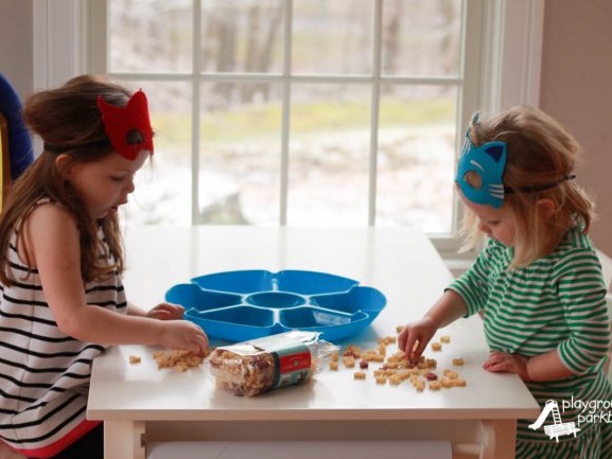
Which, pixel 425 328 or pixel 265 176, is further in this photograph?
pixel 265 176

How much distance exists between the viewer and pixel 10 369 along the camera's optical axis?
155 cm

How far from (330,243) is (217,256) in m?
0.34

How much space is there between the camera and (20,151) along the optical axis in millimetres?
1916

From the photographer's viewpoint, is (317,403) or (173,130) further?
(173,130)

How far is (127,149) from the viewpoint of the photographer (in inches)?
59.8

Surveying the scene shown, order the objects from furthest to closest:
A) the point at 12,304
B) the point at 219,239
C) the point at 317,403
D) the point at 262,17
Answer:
the point at 262,17, the point at 219,239, the point at 12,304, the point at 317,403

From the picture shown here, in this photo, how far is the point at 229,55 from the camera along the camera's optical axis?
309 centimetres

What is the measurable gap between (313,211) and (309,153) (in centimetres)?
22

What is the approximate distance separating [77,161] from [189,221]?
5.56ft

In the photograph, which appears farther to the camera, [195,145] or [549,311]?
[195,145]

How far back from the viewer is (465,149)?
1.53 meters

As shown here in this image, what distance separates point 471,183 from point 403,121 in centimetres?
169

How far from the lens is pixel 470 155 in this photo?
149cm

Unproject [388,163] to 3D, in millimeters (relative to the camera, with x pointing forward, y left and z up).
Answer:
(3222, -290, 231)

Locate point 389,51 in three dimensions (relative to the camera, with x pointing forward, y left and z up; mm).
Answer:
(3083, -281, 598)

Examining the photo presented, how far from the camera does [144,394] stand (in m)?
1.33

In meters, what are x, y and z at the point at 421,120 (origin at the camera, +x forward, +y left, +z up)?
(3.15, -0.40, 0.37)

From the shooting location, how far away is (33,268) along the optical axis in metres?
1.53

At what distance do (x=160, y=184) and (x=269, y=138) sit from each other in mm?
414

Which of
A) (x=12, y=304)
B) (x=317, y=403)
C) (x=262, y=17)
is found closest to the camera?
(x=317, y=403)

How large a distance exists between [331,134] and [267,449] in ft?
6.56

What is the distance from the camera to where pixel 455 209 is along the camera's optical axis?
10.6 feet
